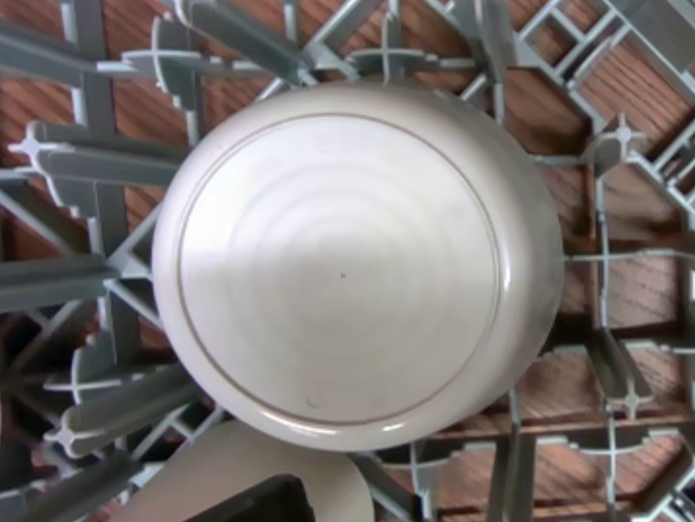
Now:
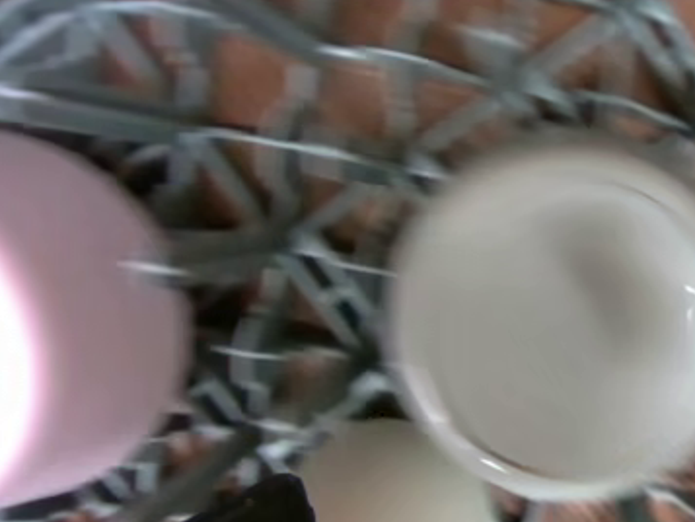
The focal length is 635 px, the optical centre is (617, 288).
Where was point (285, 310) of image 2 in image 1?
[123, 335]
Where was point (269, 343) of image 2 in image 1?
[106, 371]
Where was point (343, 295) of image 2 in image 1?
hidden
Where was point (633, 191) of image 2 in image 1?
[367, 120]
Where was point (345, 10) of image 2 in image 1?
[117, 26]
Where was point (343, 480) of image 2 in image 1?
[177, 481]
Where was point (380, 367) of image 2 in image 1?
hidden
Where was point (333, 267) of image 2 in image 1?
hidden
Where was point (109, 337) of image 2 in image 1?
out of view
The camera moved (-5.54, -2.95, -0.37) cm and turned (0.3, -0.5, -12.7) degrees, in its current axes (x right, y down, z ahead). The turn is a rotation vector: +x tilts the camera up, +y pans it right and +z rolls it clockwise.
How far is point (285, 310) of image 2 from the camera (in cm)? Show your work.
Same point in image 1: (123, 335)
Lens distortion: too large to triangulate
Depth by eye: about 24.2 cm
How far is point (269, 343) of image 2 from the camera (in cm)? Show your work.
Same point in image 1: (106, 371)
Lens distortion: too large to triangulate
Depth by eye: about 23.4 cm
